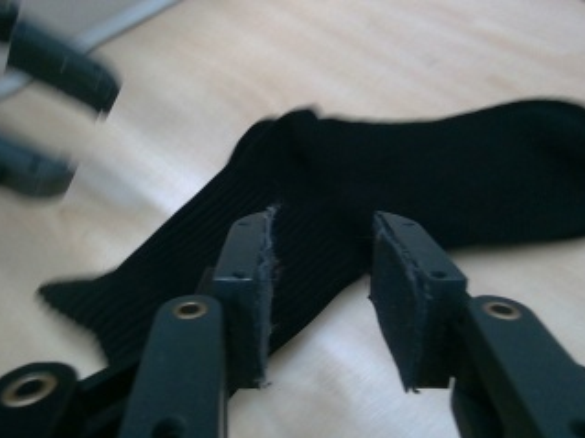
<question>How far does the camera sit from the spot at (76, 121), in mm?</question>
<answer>Approximately 223 mm.</answer>
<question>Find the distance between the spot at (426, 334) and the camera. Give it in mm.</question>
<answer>71 mm from the camera.</answer>
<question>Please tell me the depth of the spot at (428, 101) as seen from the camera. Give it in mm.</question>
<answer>I'd estimate 235 mm.</answer>
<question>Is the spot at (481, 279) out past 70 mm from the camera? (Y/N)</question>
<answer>Y</answer>
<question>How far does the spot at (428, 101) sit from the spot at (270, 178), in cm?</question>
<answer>The distance is about 11.1 cm.</answer>
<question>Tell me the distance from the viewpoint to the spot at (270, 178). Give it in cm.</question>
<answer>Estimated at 19.4 cm.</answer>
